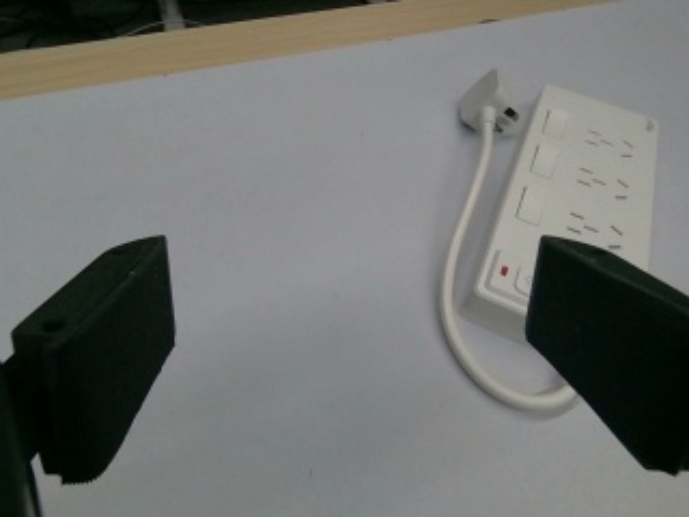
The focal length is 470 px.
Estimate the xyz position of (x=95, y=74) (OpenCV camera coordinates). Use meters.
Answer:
(-0.214, -0.158, 0.389)

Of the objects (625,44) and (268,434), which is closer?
(268,434)

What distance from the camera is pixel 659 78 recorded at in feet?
1.412

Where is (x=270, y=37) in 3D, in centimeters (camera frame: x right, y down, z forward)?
(-7.2, -21.2, 44.4)

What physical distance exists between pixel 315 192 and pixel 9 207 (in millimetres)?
188

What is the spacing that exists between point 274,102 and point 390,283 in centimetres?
17.8

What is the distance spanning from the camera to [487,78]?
0.350 meters

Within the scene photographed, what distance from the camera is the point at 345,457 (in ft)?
0.703

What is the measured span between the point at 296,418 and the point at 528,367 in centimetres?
12.5

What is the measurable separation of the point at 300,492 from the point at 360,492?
0.088 feet

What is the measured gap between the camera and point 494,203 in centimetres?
31.8

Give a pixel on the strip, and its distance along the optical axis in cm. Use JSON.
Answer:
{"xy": [580, 199], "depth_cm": 29.3}

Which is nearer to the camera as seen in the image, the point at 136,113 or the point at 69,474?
the point at 69,474

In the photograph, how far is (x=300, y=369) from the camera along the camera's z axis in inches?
9.29

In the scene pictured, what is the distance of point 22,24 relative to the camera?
1559 millimetres

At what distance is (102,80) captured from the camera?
0.385m

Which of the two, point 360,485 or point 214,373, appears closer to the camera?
point 360,485

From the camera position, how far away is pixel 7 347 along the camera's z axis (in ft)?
0.733
